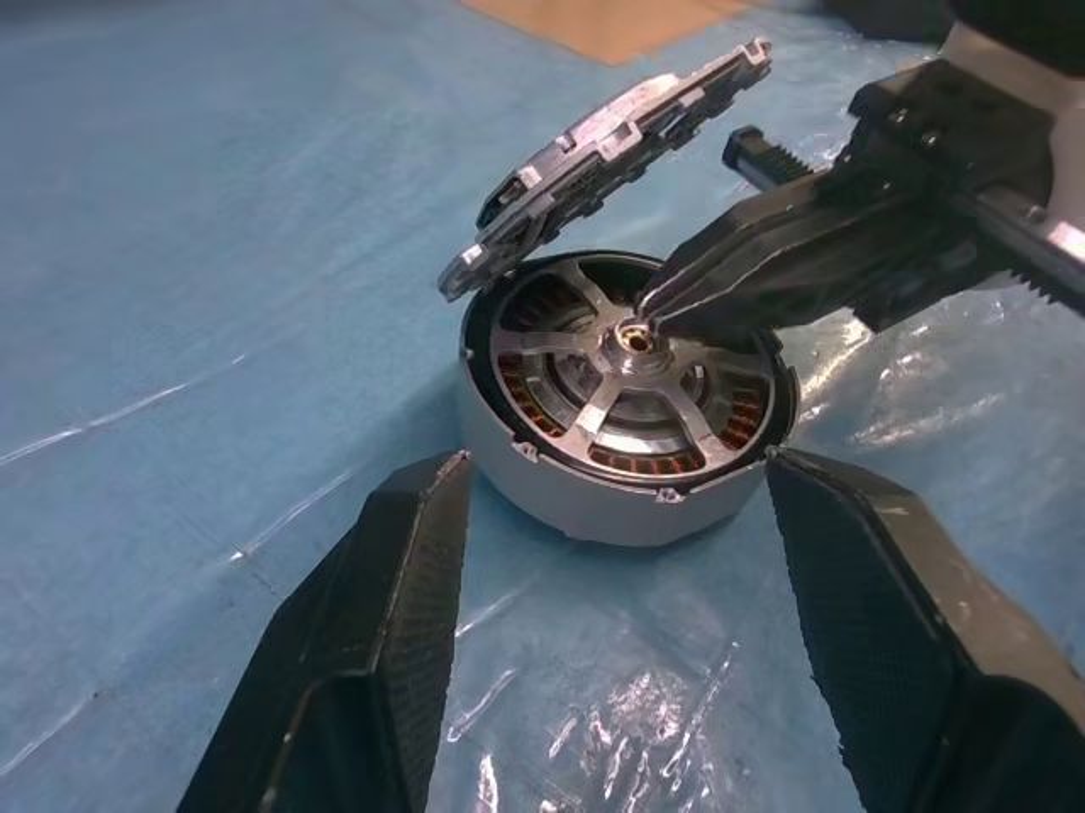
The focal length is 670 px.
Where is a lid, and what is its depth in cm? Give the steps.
Pixel: (594, 151)
Edges: (446, 269), (760, 37)
Size in the image = sqrt((760 - 446)^2 + (269 - 37)^2) = 390 px
True size: about 8.4 cm
Depth = focal length * true size / size in the image = 670 * 8.4 / 390 = 14.4 cm
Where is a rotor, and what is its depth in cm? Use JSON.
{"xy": [626, 387], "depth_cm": 17.0}
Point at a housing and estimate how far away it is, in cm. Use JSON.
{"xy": [577, 492], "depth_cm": 15.8}
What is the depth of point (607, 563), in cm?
17.7
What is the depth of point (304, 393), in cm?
19.9
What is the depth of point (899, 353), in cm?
25.9
